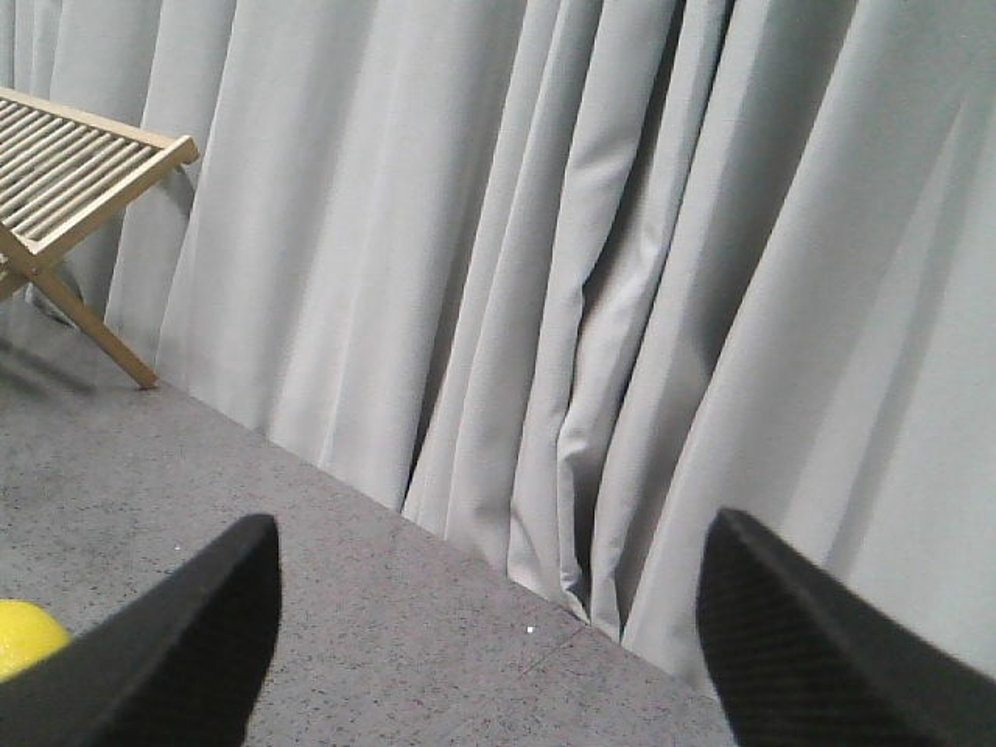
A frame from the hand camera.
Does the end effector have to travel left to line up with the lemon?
Yep.

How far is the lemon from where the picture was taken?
~0.326 m.

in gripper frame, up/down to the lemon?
Down: 0.155 m.

